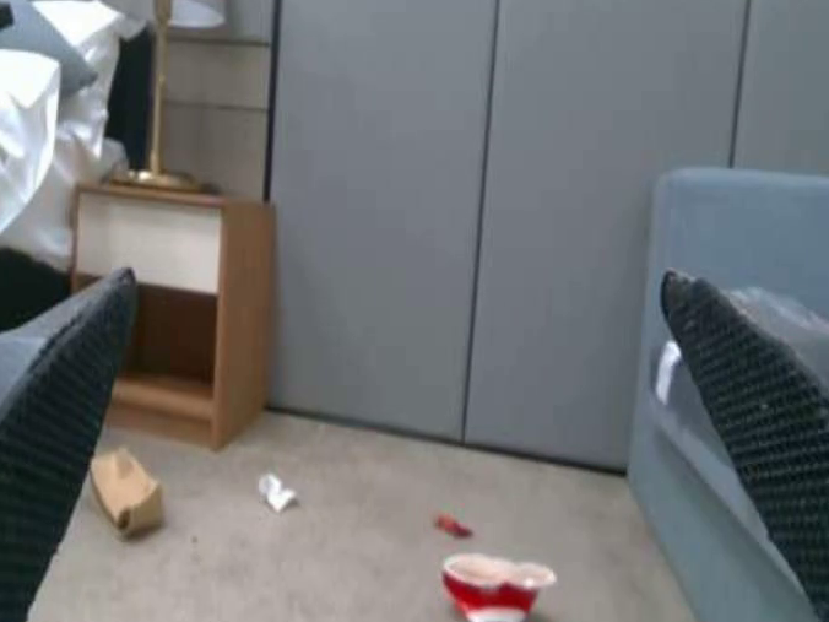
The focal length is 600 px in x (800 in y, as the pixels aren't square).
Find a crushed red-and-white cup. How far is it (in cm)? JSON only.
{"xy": [492, 588], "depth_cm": 86.8}
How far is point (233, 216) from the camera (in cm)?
137.7
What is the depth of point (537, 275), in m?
1.484
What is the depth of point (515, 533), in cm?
116.5
